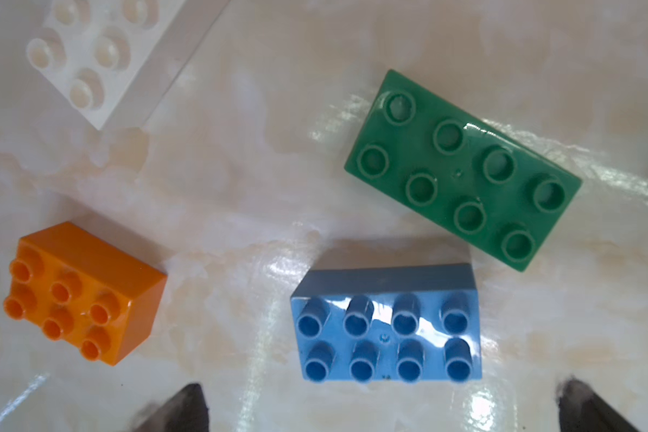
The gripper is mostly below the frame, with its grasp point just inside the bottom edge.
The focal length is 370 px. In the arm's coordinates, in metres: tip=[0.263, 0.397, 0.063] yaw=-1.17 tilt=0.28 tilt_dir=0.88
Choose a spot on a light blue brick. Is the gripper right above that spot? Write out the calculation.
Light blue brick: pixel (385, 328)
Spot straight below the gripper: (392, 341)
Error right in the image ≈ -0.002 m
Error up in the image ≈ 0.004 m
Image right, in the arm's axes = (cos(yaw), sin(yaw)) = (cos(-1.17), sin(-1.17)) = (0.390, -0.921)
Image up, in the arm's axes = (-sin(yaw), cos(yaw)) = (0.921, 0.390)
Move = error right × image right + error up × image up = -0.002 × (0.390, -0.921) + 0.004 × (0.921, 0.390) = (0.003, 0.003) m
New position = tip + move = (0.263, 0.397) + (0.003, 0.003) = (0.266, 0.400) m
Length of the move = √(0.003² + 0.003²) = 0.004 m
Lined up (within 0.02 m)? 0.004 < 0.02, so yes
